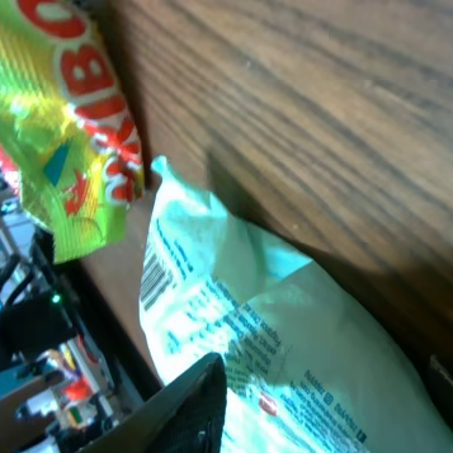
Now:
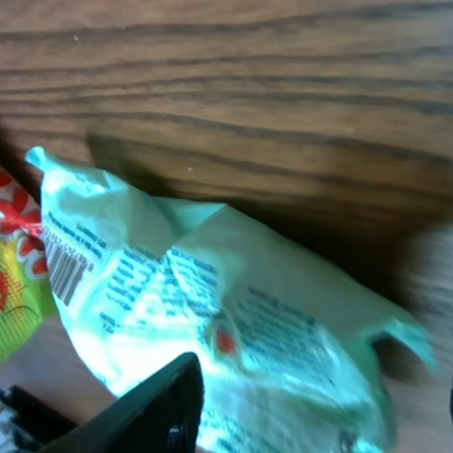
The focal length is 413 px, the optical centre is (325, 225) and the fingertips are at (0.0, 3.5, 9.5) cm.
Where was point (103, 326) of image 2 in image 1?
[168, 344]
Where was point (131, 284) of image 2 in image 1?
[202, 316]
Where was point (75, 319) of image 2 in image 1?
[150, 327]
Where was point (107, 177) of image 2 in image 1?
[212, 200]
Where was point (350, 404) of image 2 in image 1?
out of view
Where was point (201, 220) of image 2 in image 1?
[284, 272]
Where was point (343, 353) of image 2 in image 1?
out of view
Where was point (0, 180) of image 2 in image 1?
[116, 107]
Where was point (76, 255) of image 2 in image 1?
[166, 268]
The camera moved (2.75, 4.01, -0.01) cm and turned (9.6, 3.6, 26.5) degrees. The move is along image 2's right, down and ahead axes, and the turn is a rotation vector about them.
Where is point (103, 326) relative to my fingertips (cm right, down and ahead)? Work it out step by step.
Match in image 1: (168, 344)
Lens distortion: small
Without the rotation = (168, 344) rotated by (-9.6, -3.6, -26.5) degrees = (219, 497)
Parallax in y = 497 - 326 = 171 px
Pixels from centre = 497 - 225 = 272 px
Depth = (focal length * move down - pixels from centre * move ahead) / parallax = (413 * 4.01 - 272 * (-0.01)) / 171 = (1656.13 - (-2.72)) / 171 = 1658.85 / 171 = 9.7 cm
Right of the camera = (x - centre x) * depth / focal length = (103 - 325) * 9.7 / 413 = -5.2 cm
Down from the camera = (y - centre y) * depth / focal length = (326 - 225) * 9.7 / 413 = 2.4 cm
From the fingertips = (right, down, depth) - fingertips = (-5.2, 2.4, 9.7) - (0.0, 3.5, 9.5) = (-5.2, -1.1, 0.2) cm
Between the fingers? no
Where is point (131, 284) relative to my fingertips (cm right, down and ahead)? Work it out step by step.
Match in image 1: (202, 316)
Lens distortion: small
Without the rotation = (202, 316) rotated by (-9.6, -3.6, -26.5) degrees = (240, 449)
Parallax in y = 449 - 284 = 165 px
Pixels from centre = 449 - 225 = 224 px
Depth = (focal length * move down - pixels from centre * move ahead) / parallax = (413 * 4.01 - 224 * (-0.01)) / 165 = (1656.13 - (-2.24)) / 165 = 1658.37 / 165 = 10.1 cm
Right of the camera = (x - centre x) * depth / focal length = (131 - 325) * 10.1 / 413 = -4.7 cm
Down from the camera = (y - centre y) * depth / focal length = (284 - 225) * 10.1 / 413 = 1.4 cm
From the fingertips = (right, down, depth) - fingertips = (-4.7, 1.4, 10.1) - (0.0, 3.5, 9.5) = (-4.7, -2.1, 0.6) cm
Between the fingers? maybe
